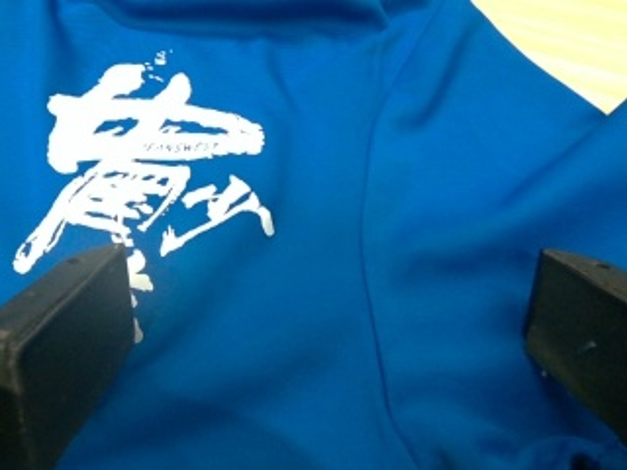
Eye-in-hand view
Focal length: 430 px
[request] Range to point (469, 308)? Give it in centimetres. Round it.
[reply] 10 cm
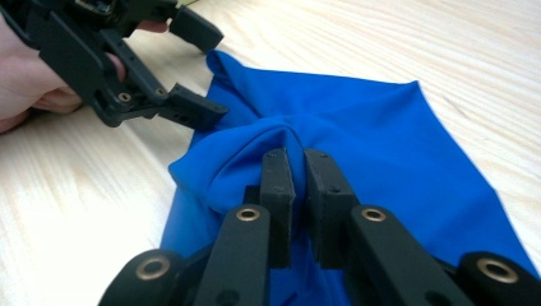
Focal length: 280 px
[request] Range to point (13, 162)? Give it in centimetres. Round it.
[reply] 19 cm
